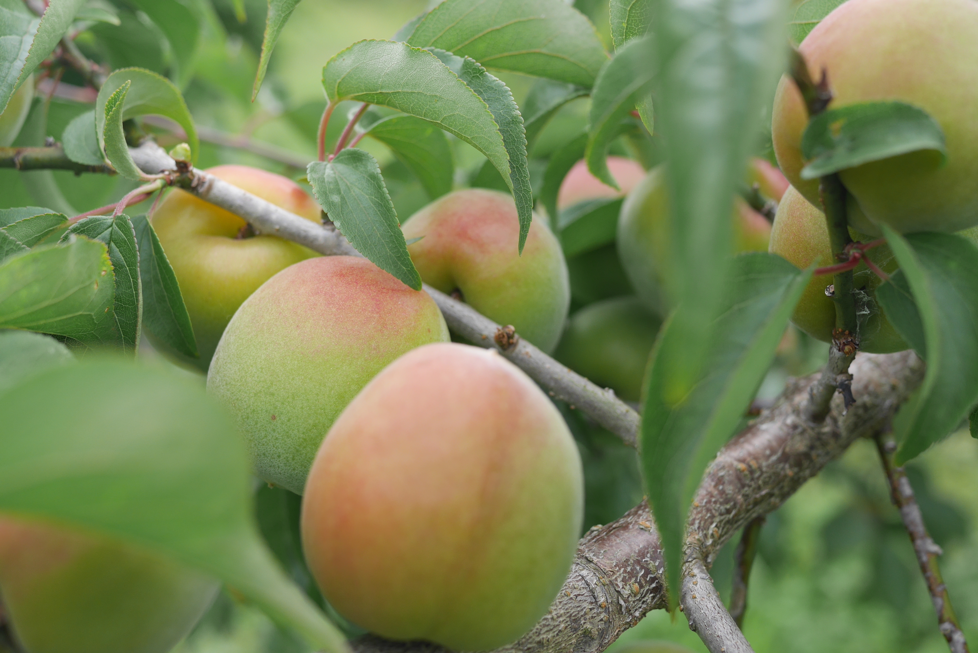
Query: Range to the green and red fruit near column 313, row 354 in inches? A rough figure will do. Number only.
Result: 7
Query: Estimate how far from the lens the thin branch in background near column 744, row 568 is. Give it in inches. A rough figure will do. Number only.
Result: 10
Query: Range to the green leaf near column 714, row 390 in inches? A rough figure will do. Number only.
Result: 6
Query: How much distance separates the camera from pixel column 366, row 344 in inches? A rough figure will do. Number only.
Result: 7
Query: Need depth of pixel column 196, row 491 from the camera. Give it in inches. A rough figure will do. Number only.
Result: 5
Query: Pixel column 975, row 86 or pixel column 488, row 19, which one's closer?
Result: pixel column 975, row 86
